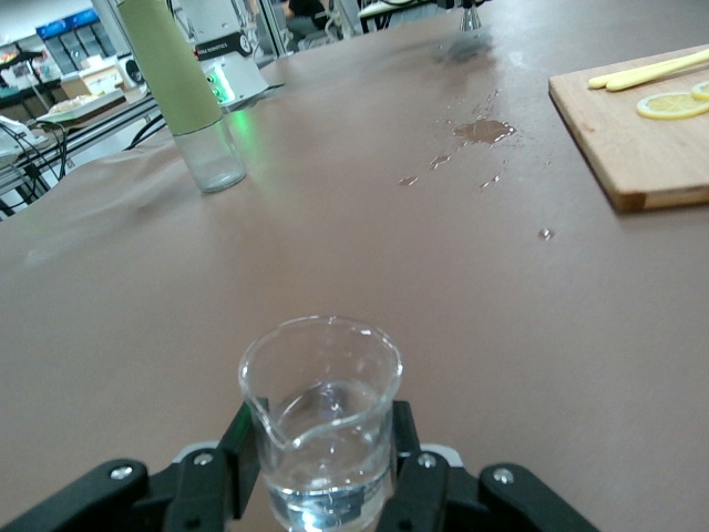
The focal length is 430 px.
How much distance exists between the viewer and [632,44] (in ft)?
2.062

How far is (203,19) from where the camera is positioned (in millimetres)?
963

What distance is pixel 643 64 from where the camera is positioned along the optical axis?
1.649ft

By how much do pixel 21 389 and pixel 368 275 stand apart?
28.3cm

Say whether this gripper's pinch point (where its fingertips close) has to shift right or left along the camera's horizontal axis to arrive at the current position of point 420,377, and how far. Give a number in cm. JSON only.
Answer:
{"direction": "right", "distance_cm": 4.6}

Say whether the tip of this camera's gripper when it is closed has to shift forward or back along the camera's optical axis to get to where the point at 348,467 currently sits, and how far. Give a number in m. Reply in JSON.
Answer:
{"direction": "back", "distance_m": 0.023}

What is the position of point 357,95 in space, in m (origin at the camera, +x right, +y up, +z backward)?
(0.000, 0.327, -0.812)

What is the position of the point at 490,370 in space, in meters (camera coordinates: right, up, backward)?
(0.072, -0.056, -0.231)

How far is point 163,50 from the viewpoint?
1.629ft

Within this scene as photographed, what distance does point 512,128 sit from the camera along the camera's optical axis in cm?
49.6

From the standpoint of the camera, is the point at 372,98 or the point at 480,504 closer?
the point at 480,504

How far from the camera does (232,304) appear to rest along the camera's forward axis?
1.148 ft

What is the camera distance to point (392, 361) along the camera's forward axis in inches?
8.11

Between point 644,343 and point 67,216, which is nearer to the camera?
point 644,343

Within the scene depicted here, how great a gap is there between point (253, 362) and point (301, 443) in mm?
58

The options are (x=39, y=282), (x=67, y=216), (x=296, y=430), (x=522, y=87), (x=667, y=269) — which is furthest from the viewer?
(x=67, y=216)

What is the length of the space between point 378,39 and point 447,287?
1.292m

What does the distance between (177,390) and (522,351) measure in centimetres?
21.8

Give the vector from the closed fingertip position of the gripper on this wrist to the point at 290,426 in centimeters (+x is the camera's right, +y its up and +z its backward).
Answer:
(-1.6, -0.5, -1.0)

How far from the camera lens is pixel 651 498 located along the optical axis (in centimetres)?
16.4

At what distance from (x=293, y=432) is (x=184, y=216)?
1.421 ft

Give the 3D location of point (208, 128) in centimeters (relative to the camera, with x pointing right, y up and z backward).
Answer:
(-19.1, 17.9, -54.8)

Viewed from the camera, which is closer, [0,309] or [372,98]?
[0,309]

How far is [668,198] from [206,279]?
14.72 inches

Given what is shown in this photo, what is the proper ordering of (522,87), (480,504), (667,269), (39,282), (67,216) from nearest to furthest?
1. (480,504)
2. (667,269)
3. (39,282)
4. (522,87)
5. (67,216)

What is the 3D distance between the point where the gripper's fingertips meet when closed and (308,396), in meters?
0.025

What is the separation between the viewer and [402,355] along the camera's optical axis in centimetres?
25.8
